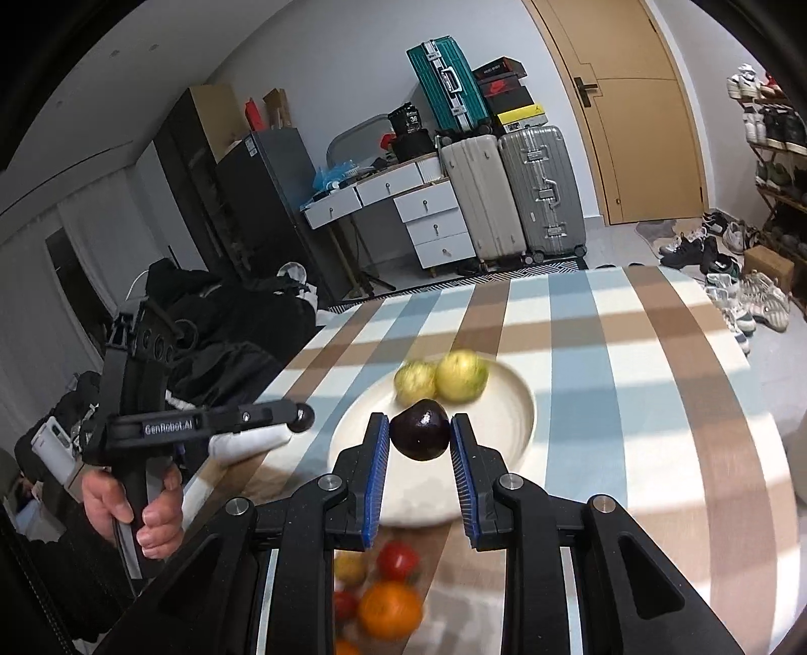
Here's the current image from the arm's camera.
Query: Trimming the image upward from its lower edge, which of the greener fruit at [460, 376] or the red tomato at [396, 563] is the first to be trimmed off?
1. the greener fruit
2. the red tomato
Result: 2
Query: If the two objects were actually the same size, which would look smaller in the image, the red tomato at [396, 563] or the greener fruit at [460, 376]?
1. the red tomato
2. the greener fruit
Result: 2
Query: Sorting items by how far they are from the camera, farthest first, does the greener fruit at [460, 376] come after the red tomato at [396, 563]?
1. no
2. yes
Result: 1
